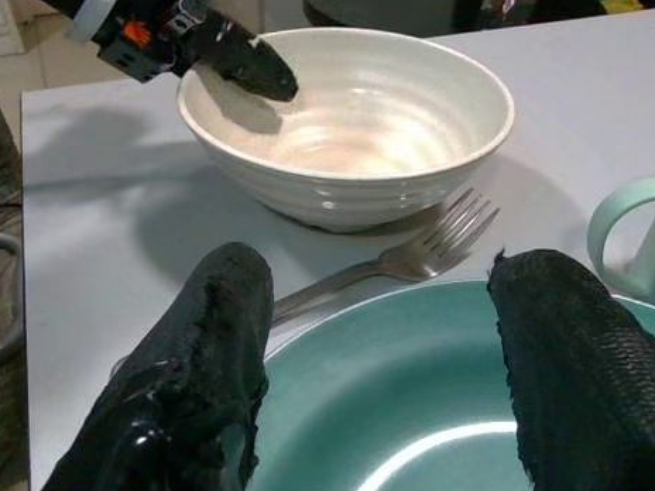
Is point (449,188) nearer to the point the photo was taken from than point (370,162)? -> Yes.
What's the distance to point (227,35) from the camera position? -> 27.1 cm.
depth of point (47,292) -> 26.2 cm, roughly.
